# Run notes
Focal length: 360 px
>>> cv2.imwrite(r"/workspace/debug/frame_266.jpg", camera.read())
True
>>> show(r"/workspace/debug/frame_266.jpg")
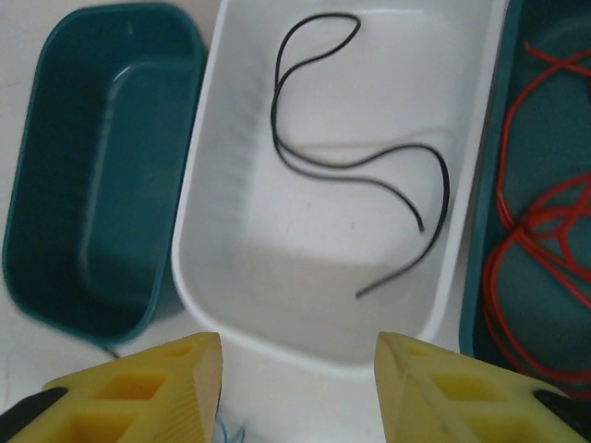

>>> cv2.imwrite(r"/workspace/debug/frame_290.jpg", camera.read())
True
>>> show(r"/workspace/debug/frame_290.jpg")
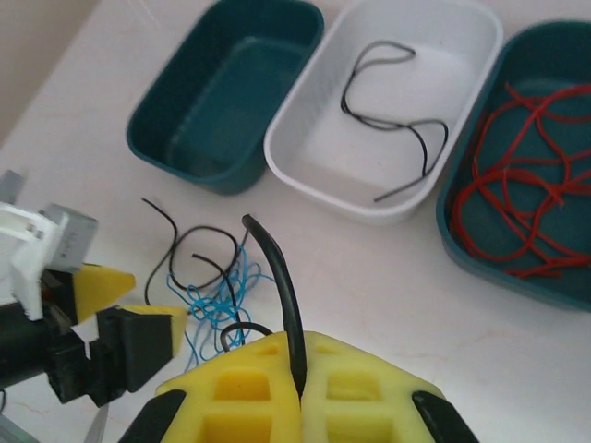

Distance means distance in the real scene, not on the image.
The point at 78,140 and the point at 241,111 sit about 25 centimetres from each other.
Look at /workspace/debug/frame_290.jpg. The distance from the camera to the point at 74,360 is 24 centimetres.
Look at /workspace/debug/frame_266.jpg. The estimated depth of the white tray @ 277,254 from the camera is 27 centimetres.
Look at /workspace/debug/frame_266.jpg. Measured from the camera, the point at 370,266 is 24 centimetres away.
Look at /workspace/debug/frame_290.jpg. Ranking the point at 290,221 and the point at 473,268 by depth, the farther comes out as the point at 290,221.
